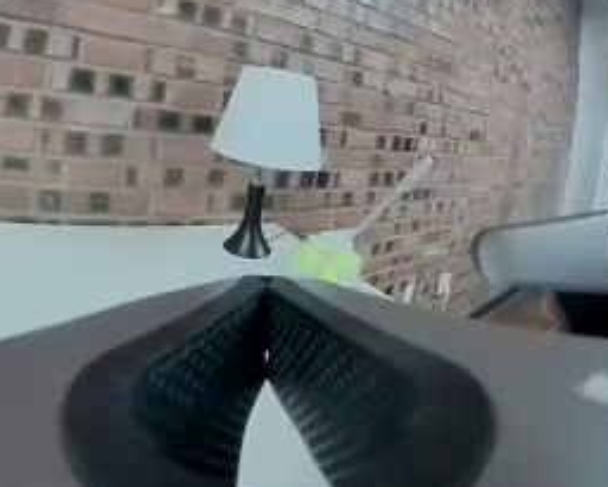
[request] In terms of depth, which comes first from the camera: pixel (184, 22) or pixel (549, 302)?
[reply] pixel (549, 302)
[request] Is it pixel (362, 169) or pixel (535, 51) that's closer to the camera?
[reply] pixel (362, 169)
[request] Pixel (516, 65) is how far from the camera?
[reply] 5.1 ft
